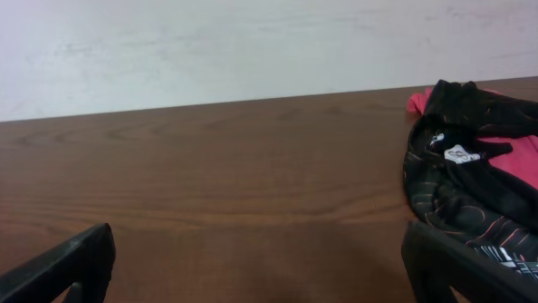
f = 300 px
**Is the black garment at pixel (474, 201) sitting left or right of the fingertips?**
Right.

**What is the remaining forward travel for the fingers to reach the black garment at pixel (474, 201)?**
16.1 cm.

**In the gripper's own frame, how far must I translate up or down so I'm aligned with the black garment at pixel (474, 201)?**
Down by 10.2 cm.

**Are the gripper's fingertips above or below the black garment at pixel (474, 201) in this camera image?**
Below.

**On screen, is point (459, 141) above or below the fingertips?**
Above.

